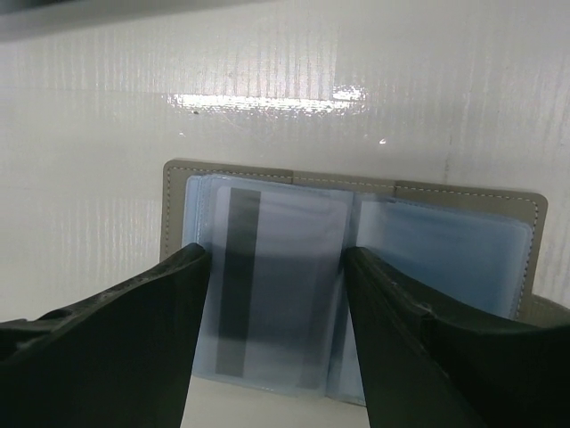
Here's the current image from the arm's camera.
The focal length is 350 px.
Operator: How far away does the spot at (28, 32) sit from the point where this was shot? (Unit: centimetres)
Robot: 15.9 centimetres
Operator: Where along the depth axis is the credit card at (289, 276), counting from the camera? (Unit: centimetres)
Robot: 14.9 centimetres
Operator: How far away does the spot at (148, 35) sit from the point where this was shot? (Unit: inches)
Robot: 6.0 inches
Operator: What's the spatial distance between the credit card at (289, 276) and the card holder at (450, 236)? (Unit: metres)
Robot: 0.066 metres
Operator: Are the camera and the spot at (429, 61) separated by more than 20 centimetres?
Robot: No
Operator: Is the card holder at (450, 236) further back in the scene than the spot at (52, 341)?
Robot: Yes
